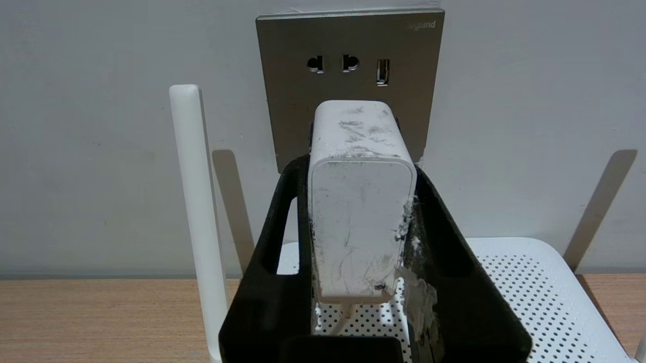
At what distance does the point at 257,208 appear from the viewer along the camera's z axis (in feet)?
0.788

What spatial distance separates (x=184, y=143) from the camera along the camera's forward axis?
0.162 metres

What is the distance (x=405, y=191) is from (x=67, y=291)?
11.44 inches

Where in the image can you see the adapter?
[361,202]

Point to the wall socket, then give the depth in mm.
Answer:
(349,56), 172 mm

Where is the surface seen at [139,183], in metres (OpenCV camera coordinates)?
(-0.120, 0.001, 0.230)

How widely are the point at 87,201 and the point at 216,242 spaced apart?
12.5cm

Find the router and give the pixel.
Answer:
[534, 305]

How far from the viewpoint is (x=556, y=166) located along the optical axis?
218 millimetres

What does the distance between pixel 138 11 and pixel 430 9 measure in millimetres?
139

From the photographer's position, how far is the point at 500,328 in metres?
0.066

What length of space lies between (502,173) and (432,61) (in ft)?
0.306

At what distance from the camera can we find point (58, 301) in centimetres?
26.2

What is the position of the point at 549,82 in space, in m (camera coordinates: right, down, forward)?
(0.120, -0.053, 0.187)

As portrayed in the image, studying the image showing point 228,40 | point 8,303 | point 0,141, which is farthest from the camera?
point 8,303

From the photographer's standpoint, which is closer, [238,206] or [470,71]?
[470,71]

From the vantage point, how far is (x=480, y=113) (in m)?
0.198

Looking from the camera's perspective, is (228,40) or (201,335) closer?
(228,40)

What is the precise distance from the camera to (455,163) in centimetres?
21.7

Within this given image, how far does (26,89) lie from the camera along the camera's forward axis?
19.5 centimetres
